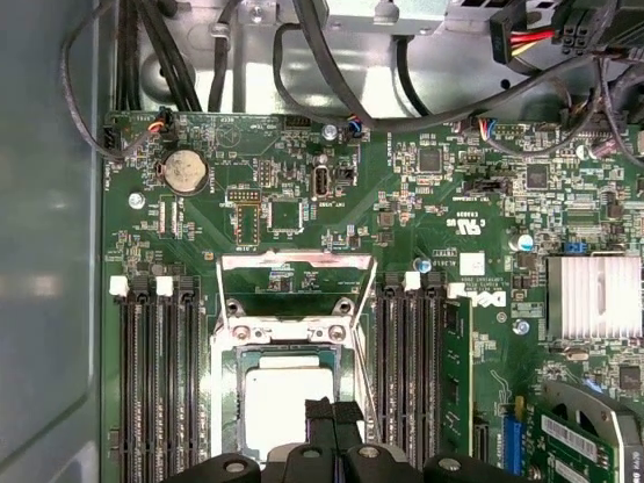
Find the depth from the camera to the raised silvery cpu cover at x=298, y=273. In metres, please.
0.229 m
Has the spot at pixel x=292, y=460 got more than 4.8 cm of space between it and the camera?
yes
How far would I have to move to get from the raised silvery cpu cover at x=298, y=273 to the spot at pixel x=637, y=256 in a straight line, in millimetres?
175 mm
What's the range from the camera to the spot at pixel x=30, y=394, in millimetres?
156 mm
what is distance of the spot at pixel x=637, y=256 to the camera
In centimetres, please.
24.1 cm
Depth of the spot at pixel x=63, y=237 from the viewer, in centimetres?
18.2 cm
